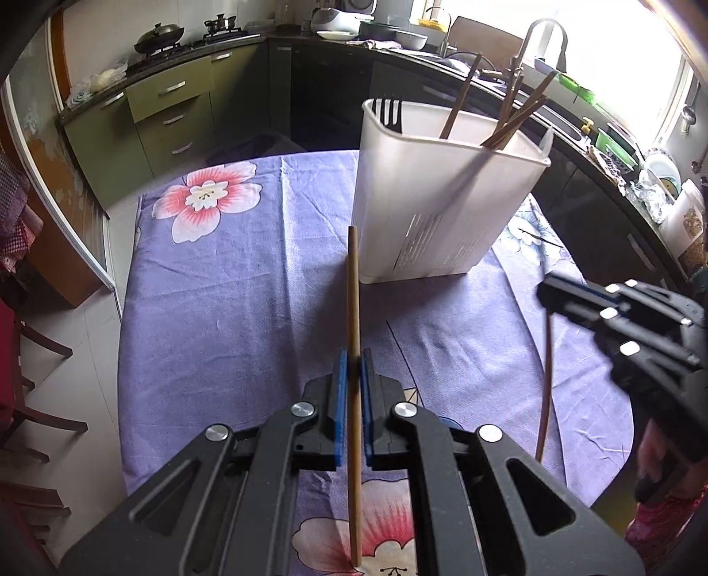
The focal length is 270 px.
Let me know the depth of the spot at pixel (240, 85). I need it in cm. Round it. The camera is 122 cm from the spot at pixel (240, 85).
Quick sanity check: the light wooden chopstick at (352, 301) more than 24 cm out from the camera? Reply YES or NO. NO.
Which object has the greater depth, the black fork at (390, 113) or the purple floral tablecloth at (248, 283)? The purple floral tablecloth, by depth.
If I drew a straight line from the purple floral tablecloth at (248, 283) to the light wooden chopstick at (352, 301), how long would it be, in cm? Round it. Around 15 cm, point to point.
From this vantage point, how far off is the spot at pixel (164, 461), in cm? Round it. Approximately 16 cm.
What distance is the white plastic utensil caddy at (442, 195) from the camera at, in cm? Round it. I'd say 17 cm.
